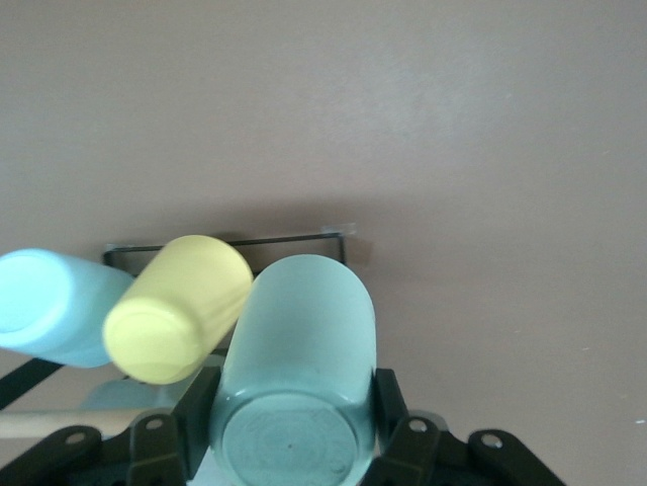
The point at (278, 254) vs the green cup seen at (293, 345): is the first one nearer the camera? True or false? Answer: False
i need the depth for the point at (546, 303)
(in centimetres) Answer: 36.6 centimetres
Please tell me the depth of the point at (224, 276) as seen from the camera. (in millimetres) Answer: 259 millimetres
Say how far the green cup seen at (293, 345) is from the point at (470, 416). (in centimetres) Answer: 33.4 centimetres
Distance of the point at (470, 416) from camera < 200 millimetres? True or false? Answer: False
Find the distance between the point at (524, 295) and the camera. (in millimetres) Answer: 365 millimetres
